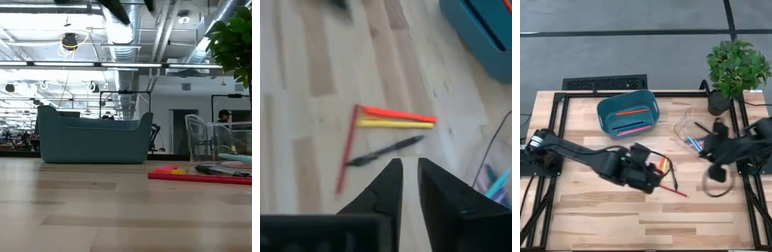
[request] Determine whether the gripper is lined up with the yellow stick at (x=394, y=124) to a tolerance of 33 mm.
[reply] No
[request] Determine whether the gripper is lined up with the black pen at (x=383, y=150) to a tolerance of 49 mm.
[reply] No
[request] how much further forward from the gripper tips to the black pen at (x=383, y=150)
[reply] It's 259 mm.
